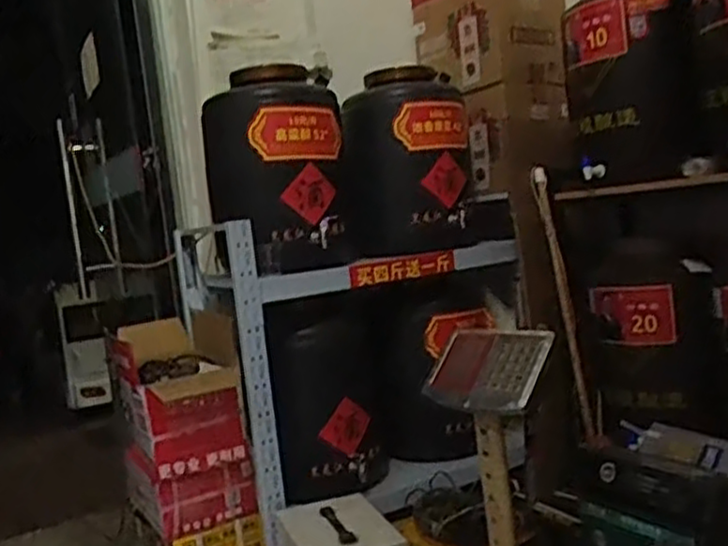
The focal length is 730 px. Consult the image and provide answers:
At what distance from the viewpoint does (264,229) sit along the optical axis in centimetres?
161.1

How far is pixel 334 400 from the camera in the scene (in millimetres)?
1820

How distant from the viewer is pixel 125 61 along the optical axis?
1.76 meters

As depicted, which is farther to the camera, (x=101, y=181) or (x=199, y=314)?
(x=101, y=181)

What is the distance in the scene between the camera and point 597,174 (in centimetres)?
160.9

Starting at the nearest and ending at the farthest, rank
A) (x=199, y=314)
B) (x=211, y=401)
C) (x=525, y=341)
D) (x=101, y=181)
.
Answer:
1. (x=525, y=341)
2. (x=211, y=401)
3. (x=199, y=314)
4. (x=101, y=181)

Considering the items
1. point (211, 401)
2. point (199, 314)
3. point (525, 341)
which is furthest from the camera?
point (199, 314)

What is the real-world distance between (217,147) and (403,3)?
70.7 centimetres

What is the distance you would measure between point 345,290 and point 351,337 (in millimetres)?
166

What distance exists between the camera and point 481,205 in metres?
1.93

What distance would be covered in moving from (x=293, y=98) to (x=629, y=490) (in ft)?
3.23

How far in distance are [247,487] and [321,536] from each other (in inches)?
9.17

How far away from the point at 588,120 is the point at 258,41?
761 mm

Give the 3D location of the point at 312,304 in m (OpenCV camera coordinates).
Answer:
(-0.115, 0.071, 1.649)

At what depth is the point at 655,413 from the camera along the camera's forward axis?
1.55m

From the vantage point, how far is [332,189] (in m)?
1.54

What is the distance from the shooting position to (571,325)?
1.63 meters

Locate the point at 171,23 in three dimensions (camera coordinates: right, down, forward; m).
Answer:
(-0.448, -0.579, 1.702)

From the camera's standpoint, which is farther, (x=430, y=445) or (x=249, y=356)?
(x=430, y=445)

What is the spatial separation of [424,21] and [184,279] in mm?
893

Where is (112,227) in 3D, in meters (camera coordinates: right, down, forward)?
(-0.712, -0.129, 2.070)

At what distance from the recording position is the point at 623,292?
1615mm

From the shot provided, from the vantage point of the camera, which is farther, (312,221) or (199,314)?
(199,314)
